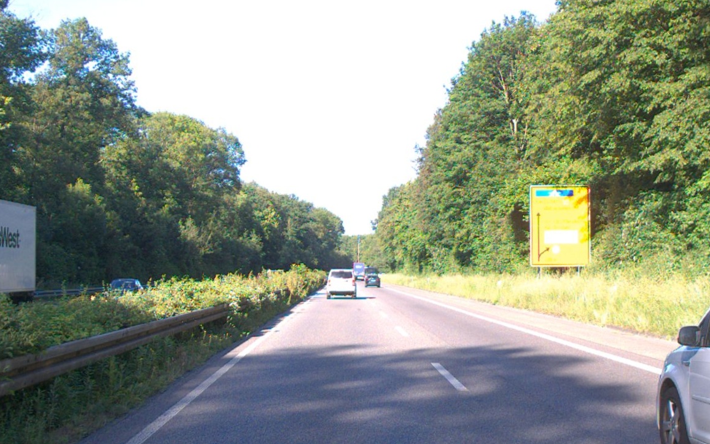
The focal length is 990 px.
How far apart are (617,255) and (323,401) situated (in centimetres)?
3706

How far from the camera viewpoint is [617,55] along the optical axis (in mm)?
37524

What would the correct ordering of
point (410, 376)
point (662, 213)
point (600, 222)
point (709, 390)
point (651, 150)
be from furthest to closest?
point (600, 222), point (662, 213), point (651, 150), point (410, 376), point (709, 390)

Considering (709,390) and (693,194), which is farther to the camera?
(693,194)

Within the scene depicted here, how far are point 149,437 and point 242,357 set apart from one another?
8881mm

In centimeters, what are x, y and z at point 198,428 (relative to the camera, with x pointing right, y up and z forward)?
(-158, -199, 995)

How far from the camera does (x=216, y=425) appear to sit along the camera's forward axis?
10.1 metres

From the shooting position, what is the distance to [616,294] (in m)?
31.0

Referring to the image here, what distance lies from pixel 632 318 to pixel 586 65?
726 inches

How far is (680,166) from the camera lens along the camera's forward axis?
35.8 meters

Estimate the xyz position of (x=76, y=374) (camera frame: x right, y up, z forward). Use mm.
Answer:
(-3008, -1569, 10695)

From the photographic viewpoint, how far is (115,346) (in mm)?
12660

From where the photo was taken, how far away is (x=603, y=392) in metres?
13.3

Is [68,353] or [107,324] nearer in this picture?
[68,353]

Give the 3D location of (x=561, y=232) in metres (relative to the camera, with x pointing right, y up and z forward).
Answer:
(10.80, -0.54, 51.73)

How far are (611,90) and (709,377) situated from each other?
3093 centimetres

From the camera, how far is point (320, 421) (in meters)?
10.4

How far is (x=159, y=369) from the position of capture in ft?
46.3

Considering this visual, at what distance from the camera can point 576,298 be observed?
3709 cm

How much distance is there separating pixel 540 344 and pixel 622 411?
1109 cm

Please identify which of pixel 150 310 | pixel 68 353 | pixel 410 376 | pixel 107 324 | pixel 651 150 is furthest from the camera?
pixel 651 150

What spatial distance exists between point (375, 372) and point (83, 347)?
5934 millimetres

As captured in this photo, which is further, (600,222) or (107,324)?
(600,222)
